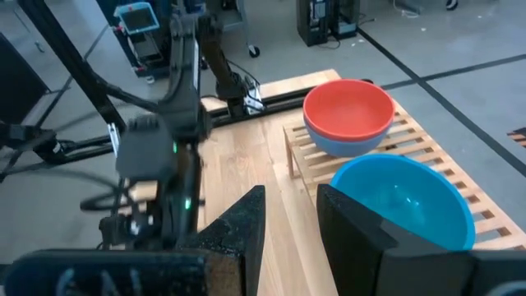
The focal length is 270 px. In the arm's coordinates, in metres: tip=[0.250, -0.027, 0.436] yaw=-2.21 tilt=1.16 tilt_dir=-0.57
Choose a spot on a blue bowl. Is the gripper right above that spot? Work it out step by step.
Blue bowl: at (393, 184)
Spot straight below the gripper: below the image
Error right in the image ≈ 0.129 m
Error up in the image ≈ 0.153 m
Image right, in the arm's axes = (cos(yaw), sin(yaw)) = (cos(-2.21), sin(-2.21)) = (-0.597, -0.803)
Image up, in the arm's axes = (-sin(yaw), cos(yaw)) = (0.803, -0.597)
Move = error right × image right + error up × image up = 0.129 × (-0.597, -0.803) + 0.153 × (0.803, -0.597) = (0.046, -0.195) m
New position = tip + move = (0.250, -0.027) + (0.046, -0.195) = (0.296, -0.222) m
Length of the move = √(0.046² + (-0.195)²) = 0.200 m
Lined up (within 0.02 m)? 0.200 ≥ 0.02, so no
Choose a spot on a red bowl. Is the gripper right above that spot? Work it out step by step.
Red bowl: at (348, 105)
Spot straight below the gripper: below the image
Error right in the image ≈ 0.115 m
Error up in the image ≈ 0.356 m
Image right, in the arm's axes = (cos(yaw), sin(yaw)) = (cos(-2.21), sin(-2.21)) = (-0.597, -0.803)
Image up, in the arm's axes = (-sin(yaw), cos(yaw)) = (0.803, -0.597)
Move = error right × image right + error up × image up = 0.115 × (-0.597, -0.803) + 0.356 × (0.803, -0.597) = (0.217, -0.305) m
New position = tip + move = (0.250, -0.027) + (0.217, -0.305) = (0.467, -0.332) m
Length of the move = √(0.217² + (-0.305)²) = 0.374 m
Lined up (within 0.02 m)? 0.374 ≥ 0.02, so no
